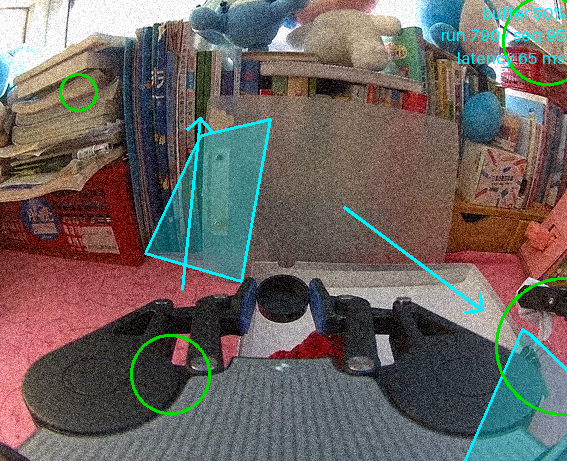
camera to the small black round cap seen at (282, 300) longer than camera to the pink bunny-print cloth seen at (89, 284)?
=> No.
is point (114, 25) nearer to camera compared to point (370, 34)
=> No.
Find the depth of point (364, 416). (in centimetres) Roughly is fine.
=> 4
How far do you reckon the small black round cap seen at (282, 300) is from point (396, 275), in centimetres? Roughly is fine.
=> 20
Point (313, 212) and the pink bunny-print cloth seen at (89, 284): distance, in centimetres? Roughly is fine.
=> 30
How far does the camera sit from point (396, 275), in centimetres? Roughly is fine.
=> 30
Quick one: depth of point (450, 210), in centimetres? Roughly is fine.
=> 30
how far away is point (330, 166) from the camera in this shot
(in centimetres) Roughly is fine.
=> 29
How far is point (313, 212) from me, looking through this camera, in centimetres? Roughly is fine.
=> 30
